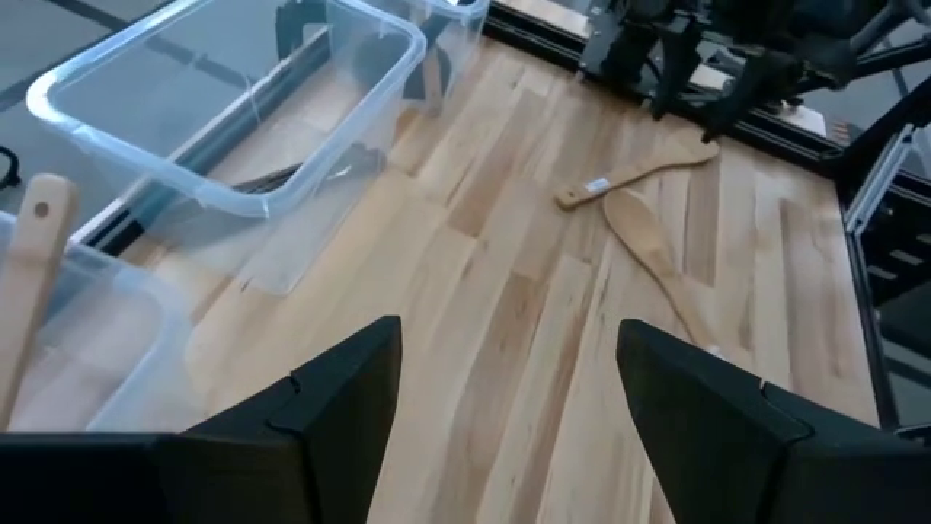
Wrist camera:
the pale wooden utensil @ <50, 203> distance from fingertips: 10.5 inches
